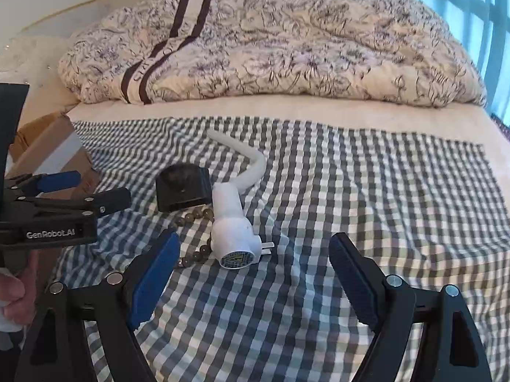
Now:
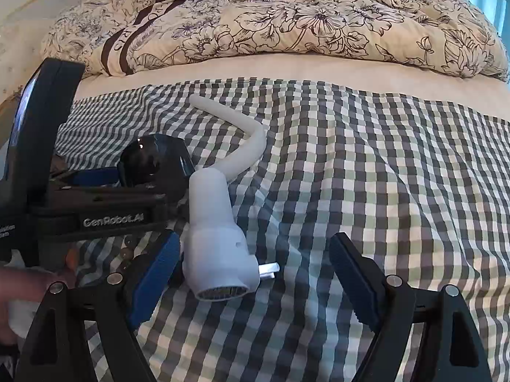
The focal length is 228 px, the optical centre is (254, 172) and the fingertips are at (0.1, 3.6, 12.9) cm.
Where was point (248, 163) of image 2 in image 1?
[253, 181]
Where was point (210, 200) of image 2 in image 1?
[227, 201]
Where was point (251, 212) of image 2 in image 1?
[255, 212]
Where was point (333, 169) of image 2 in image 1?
[312, 185]
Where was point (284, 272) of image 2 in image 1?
[277, 248]
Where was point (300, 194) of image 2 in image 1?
[289, 202]
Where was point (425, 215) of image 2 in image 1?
[378, 215]
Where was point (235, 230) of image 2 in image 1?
[245, 220]
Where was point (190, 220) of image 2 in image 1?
[214, 216]
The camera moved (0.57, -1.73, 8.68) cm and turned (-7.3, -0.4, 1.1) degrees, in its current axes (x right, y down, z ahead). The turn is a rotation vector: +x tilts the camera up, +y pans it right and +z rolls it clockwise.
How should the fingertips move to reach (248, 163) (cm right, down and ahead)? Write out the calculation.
In image 1: (253, 181)
Lens distortion: small
With the camera's turn undone = (253, 181) rotated by (7.3, 0.4, -1.1) degrees = (254, 152)
Parallax in y = 152 − 163 = -11 px
Pixels from centre = 152 − 172 = -20 px
Depth = (focal length × move down − pixels from centre × move ahead) ÷ parallax = (228 × (-1.73) − (-20) × 8.68) ÷ (-11) = (-394.44 − (-173.6)) ÷ (-11) = -220.84 ÷ (-11) = 20.1 cm
Right of the camera = (x − centre x) × depth ÷ focal length = (248 − 254) × 20.1 ÷ 228 = -0.5 cm
Down from the camera = (y − centre y) × depth ÷ focal length = (163 − 172) × 20.1 ÷ 228 = -0.8 cm
Offset = (right, down, depth) − fingertips = (-0.5, -0.8, 20.1) − (0.1, 3.6, 12.9) = (-0.6, -4.4, 7.2) cm
Between the fingers? no
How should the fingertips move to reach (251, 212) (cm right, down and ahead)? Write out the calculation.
In image 1: (255, 212)
Lens distortion: small
With the camera's turn undone = (255, 212) rotated by (7.3, 0.4, -1.1) degrees = (257, 183)
Parallax in y = 183 − 212 = -29 px
Pixels from centre = 183 − 172 = 11 px
Depth = (focal length × move down − pixels from centre × move ahead) ÷ parallax = (228 × (-1.73) − 11 × 8.68) ÷ (-29) = (-394.44 − 95.48) ÷ (-29) = -489.92 ÷ (-29) = 16.9 cm
Right of the camera = (x − centre x) × depth ÷ focal length = (251 − 254) × 16.9 ÷ 228 = -0.2 cm
Down from the camera = (y − centre y) × depth ÷ focal length = (212 − 172) × 16.9 ÷ 228 = 3.0 cm
Offset = (right, down, depth) − fingertips = (-0.2, 3.0, 16.9) − (0.1, 3.6, 12.9) = (-0.3, -0.6, 4.0) cm
Between the fingers? no
